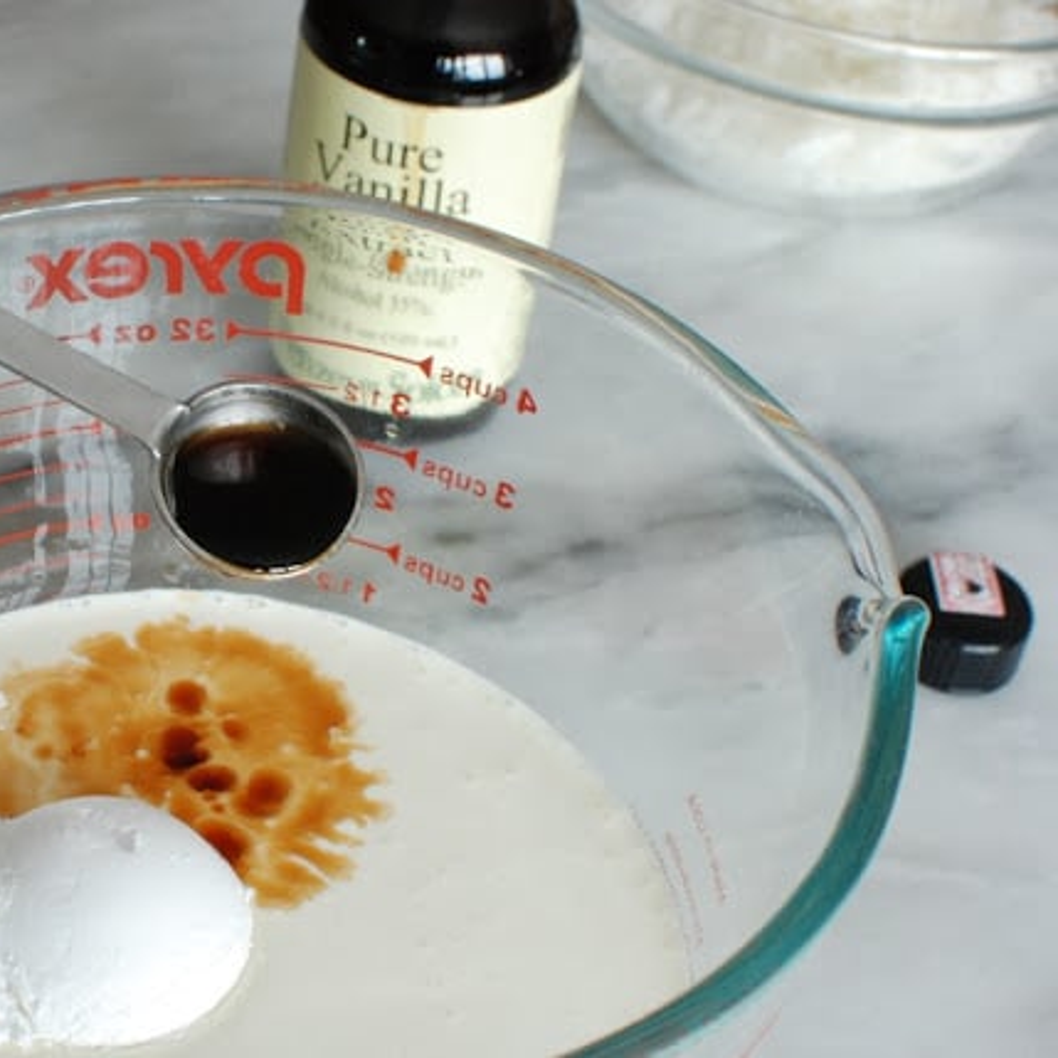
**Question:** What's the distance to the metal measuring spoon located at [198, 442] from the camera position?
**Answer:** 40.2 cm.

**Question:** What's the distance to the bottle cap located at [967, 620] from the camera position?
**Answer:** 45.4 cm.

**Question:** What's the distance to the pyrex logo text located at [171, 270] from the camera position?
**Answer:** 43.7 cm.

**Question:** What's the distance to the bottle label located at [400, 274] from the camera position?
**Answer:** 44.0 cm.

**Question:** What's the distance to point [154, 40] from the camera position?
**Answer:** 58.2 cm.

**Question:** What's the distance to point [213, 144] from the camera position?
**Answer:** 55.3 cm.

